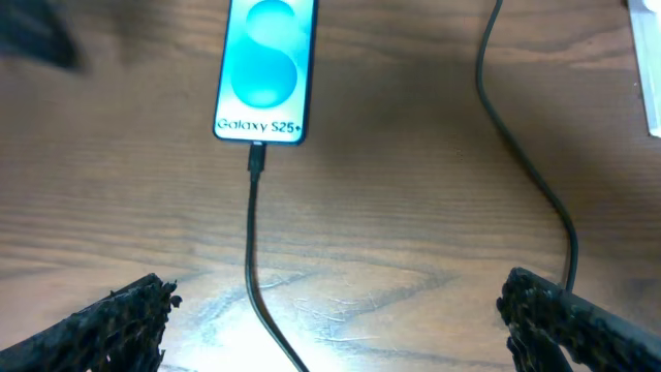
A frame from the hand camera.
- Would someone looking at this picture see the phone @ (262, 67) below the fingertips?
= no
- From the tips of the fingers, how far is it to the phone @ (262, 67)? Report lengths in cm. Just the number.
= 23.2
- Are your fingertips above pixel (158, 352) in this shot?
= yes
